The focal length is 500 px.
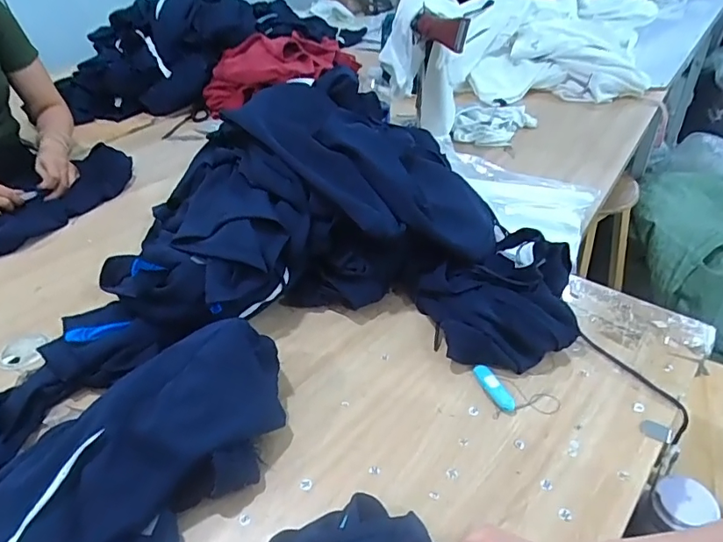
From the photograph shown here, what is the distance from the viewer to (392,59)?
41.00 inches

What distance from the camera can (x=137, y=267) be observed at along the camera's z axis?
0.633 metres

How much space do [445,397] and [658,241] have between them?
1083 millimetres

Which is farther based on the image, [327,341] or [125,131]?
[125,131]

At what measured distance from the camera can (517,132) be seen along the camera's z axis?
4.057 ft

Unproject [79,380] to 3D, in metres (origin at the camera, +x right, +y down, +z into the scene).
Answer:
(-0.342, 0.132, 0.612)

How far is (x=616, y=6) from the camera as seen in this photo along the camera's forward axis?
173.1 cm

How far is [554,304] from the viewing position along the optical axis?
0.612m

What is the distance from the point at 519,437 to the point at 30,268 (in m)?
0.786

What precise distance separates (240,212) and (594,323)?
488 millimetres

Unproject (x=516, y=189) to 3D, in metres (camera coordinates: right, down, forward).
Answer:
(0.282, -0.148, 0.920)

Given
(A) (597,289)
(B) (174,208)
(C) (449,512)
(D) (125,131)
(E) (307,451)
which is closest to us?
(C) (449,512)

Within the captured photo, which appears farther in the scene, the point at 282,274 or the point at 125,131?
the point at 125,131

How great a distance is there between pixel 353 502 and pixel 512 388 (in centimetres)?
23.8

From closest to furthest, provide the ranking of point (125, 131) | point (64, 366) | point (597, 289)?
1. point (64, 366)
2. point (597, 289)
3. point (125, 131)

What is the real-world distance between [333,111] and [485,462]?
507mm

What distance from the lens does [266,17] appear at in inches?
57.77

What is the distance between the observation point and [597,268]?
1.222 meters

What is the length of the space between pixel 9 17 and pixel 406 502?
116.2 cm

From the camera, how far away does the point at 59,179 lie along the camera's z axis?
3.110 ft

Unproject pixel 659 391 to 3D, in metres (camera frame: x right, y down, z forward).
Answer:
(0.340, 0.138, 0.576)

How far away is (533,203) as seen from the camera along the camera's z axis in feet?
2.914

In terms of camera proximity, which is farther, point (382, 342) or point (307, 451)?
point (382, 342)
